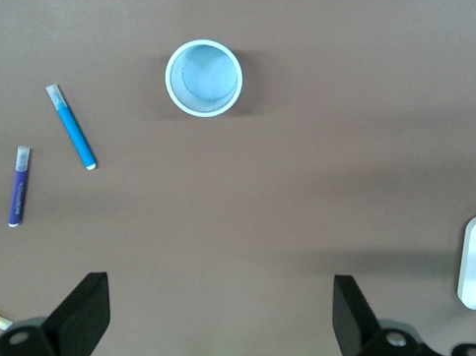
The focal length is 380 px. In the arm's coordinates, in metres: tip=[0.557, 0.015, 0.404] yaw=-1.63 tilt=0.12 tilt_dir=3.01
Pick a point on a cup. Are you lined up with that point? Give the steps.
Cup: pixel (203, 73)
Spot straight below the gripper: (242, 122)
Gap right in the picture ~ -0.053 m
Gap up in the picture ~ 0.071 m
Picture right, in the arm's axes = (cos(yaw), sin(yaw)) = (cos(-1.63), sin(-1.63)) = (-0.059, -0.998)
Picture up, in the arm's axes = (-sin(yaw), cos(yaw)) = (0.998, -0.059)
Move = gap right * picture right + gap up * picture up = -0.053 * (-0.059, -0.998) + 0.071 * (0.998, -0.059) = (0.074, 0.049) m
New position = tip + move = (0.557, 0.015) + (0.074, 0.049) = (0.631, 0.064) m
Length of the move = sqrt(0.074**2 + 0.049**2) = 0.089 m
Lined up (within 0.02 m)? 0.089 >= 0.02, so no
